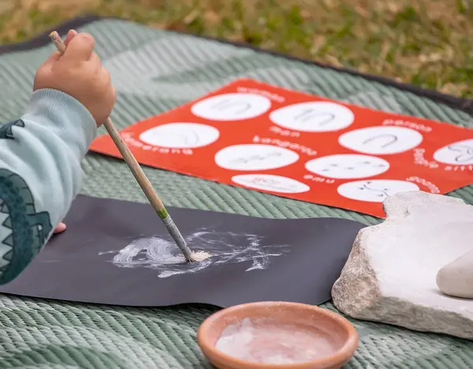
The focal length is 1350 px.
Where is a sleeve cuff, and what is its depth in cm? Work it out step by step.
Location: (63, 117)
Opposite edges: (32, 94), (93, 139)
Apparent span = √((93 − 32)² + (139 − 94)²) = 76 px
True span ≈ 5.8 cm
Depth = focal length × true span ÷ apparent span = 1350 × 5.8 ÷ 76 = 103.0 cm
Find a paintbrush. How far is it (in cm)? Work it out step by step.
Location: (143, 178)
Opposite edges: (51, 32), (195, 260)
Apparent span = √((195 − 51)² + (260 − 32)²) = 270 px
True span ≈ 22.3 cm
Depth = focal length × true span ÷ apparent span = 1350 × 22.3 ÷ 270 = 111.5 cm
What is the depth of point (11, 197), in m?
0.997
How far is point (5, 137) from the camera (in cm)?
101.9
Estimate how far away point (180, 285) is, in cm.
109.0
